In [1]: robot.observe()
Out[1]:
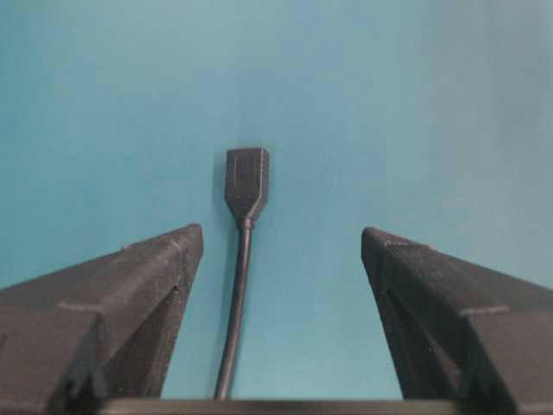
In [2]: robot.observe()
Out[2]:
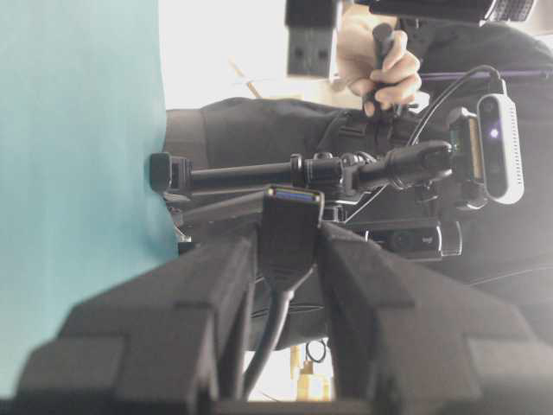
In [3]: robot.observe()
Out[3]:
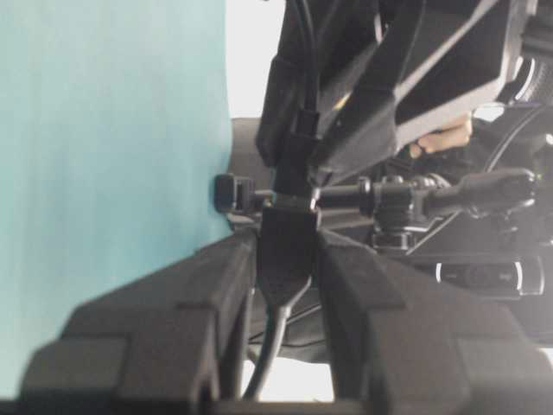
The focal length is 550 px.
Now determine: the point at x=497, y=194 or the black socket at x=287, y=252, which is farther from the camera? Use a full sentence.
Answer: Given the point at x=497, y=194 and the black socket at x=287, y=252, the farther one from the lens is the point at x=497, y=194.
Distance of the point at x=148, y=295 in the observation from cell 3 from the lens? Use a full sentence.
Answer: The depth of the point at x=148, y=295 in the observation from cell 3 is 9 cm.
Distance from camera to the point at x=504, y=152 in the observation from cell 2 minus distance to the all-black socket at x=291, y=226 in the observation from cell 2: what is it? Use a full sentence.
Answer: Subtracting the depth of the all-black socket at x=291, y=226 in the observation from cell 2 from that of the point at x=504, y=152 in the observation from cell 2 gives 29 cm.
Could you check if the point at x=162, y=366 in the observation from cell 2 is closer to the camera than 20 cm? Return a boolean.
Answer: True
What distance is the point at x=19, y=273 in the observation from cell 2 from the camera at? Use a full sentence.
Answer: Relative to the camera, the point at x=19, y=273 in the observation from cell 2 sits at a depth of 32 cm.
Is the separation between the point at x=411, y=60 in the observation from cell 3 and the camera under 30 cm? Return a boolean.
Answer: True
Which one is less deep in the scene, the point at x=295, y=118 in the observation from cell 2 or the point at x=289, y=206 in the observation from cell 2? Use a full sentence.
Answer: In the comparison between the point at x=295, y=118 in the observation from cell 2 and the point at x=289, y=206 in the observation from cell 2, the closer to the camera is the point at x=289, y=206 in the observation from cell 2.
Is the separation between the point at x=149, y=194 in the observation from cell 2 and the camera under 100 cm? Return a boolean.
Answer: True
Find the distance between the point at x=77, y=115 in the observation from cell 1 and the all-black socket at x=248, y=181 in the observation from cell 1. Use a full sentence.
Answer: Taking depth into account, the point at x=77, y=115 in the observation from cell 1 and the all-black socket at x=248, y=181 in the observation from cell 1 are 9 cm apart.
